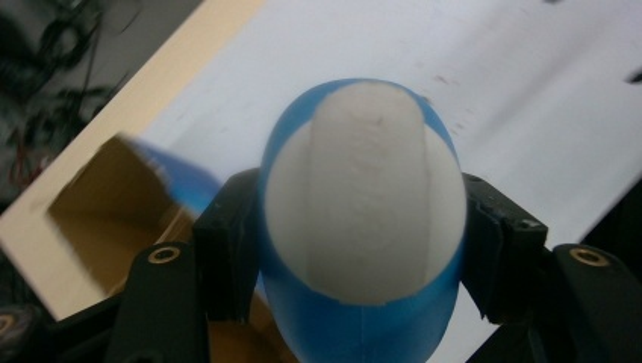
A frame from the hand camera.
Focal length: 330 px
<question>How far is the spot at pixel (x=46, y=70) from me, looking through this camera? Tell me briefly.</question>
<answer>In this image, the depth of the spot at pixel (x=46, y=70) is roughly 1612 mm.</answer>
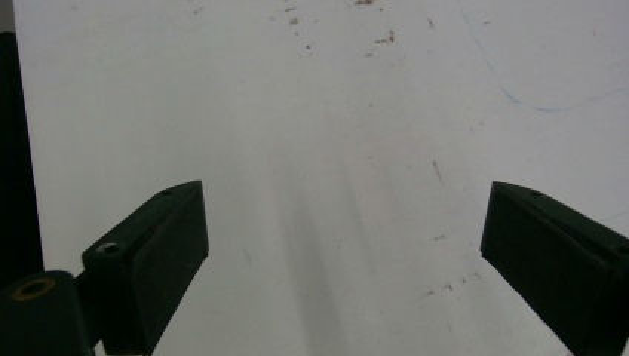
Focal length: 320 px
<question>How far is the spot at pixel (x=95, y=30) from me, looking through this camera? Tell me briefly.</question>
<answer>In this image, the depth of the spot at pixel (x=95, y=30) is roughly 221 mm.</answer>
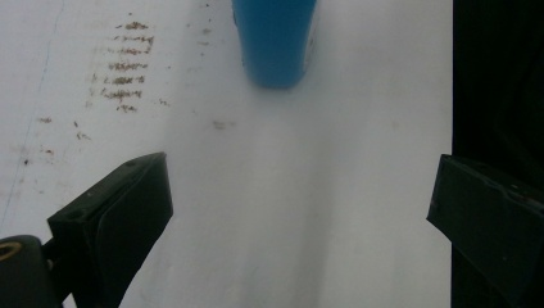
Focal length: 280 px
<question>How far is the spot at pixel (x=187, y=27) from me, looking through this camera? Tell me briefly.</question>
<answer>In this image, the depth of the spot at pixel (x=187, y=27) is roughly 212 mm.</answer>
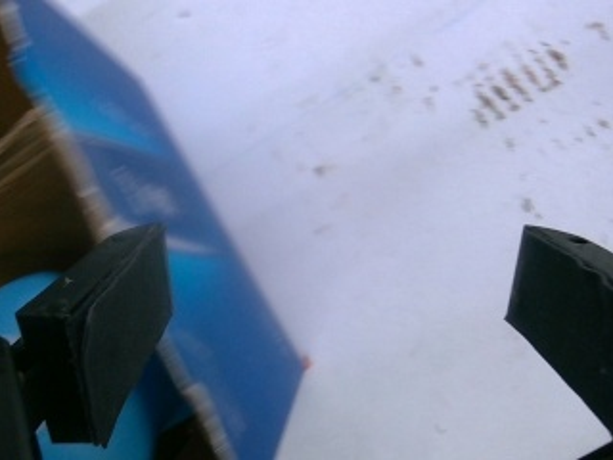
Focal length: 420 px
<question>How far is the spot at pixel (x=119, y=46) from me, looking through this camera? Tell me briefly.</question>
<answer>In this image, the depth of the spot at pixel (x=119, y=46) is roughly 309 mm.</answer>
